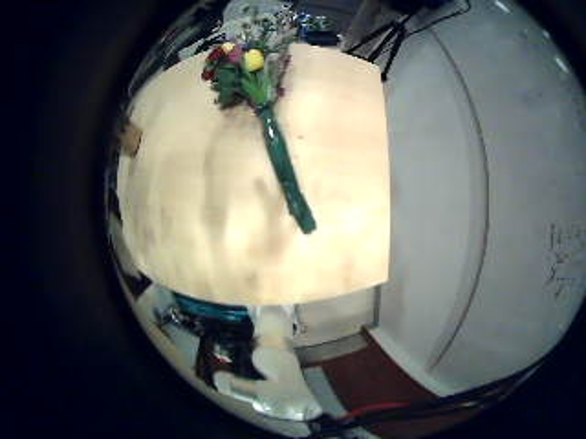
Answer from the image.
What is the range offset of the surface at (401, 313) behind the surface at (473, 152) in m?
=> 0.313 metres
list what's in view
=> A bunch of flowers, a pale table, a whitish surface with handwriting, dark cables and some clutter around the edges.
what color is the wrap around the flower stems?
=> Dark green
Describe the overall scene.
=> A fisheye view looks down on a pale table with a bunch of flowers lying on it, stems wrapped in green. To the right is a large whitish surface with some dark handwriting near the edge. Below the table there is a pale, hand-like shape, some clutter and dark cables.
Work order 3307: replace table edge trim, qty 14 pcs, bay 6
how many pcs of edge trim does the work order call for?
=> The work order calls for 14 pcs of edge trim.
